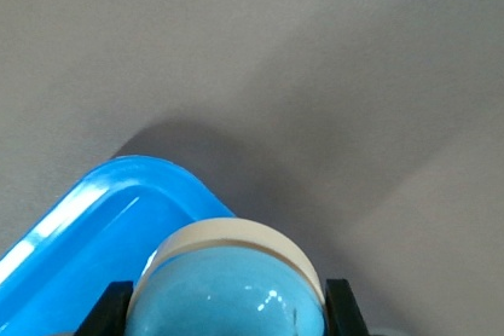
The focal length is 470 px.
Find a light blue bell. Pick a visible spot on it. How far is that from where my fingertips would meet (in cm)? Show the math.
Where the fingertips would meet: at (227, 299), depth ≈ 16.4 cm
Light blue bell: at (234, 303), depth ≈ 11.5 cm
Ahead = object depth − fingertip depth = 11.5 − 16.4 = -4.9 cm
Right of the fingertips ≈ 0.5 cm
Down from the fingertips ≈ -1.7 cm
Distance = √(ahead² + right² + down²) = √((-4.9)² + 0.5² + (-1.7)²) = 5.2 cm
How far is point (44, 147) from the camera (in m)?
0.23
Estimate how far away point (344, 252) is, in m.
0.24
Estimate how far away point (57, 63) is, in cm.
22.3
